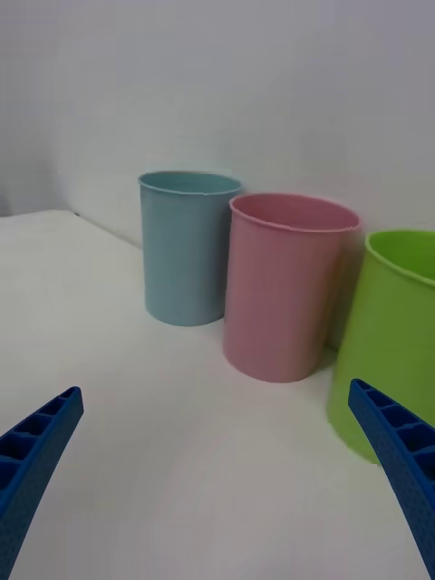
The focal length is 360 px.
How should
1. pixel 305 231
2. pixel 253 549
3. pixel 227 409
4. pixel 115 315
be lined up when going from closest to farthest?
1. pixel 253 549
2. pixel 305 231
3. pixel 227 409
4. pixel 115 315

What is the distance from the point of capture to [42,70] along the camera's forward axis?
3.014 ft

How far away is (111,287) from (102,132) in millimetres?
389

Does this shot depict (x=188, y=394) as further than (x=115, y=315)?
No

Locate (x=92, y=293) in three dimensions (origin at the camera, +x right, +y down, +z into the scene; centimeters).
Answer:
(-22.6, 0.1, 66.6)

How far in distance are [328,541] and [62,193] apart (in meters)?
1.07

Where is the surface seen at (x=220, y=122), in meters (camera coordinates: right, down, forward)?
(0.011, -0.280, 0.583)

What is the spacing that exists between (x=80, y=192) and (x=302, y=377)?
0.80 meters

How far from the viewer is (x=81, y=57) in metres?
0.78

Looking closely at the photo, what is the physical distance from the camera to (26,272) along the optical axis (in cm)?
72.1

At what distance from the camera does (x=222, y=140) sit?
1.940ft

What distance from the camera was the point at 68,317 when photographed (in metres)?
0.59

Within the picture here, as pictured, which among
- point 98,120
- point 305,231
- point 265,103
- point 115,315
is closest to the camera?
point 305,231

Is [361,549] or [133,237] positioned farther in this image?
[133,237]

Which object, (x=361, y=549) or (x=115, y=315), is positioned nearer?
(x=361, y=549)

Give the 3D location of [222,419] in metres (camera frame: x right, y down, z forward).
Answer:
(0.010, 0.151, 0.426)

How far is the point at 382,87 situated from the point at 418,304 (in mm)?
274

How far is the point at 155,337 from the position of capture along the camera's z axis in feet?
1.83

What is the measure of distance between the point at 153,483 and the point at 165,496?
18mm

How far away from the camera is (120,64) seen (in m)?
0.70

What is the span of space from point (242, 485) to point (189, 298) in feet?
0.95

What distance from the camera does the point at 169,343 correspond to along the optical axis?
1.802 feet

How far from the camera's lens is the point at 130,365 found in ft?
1.63
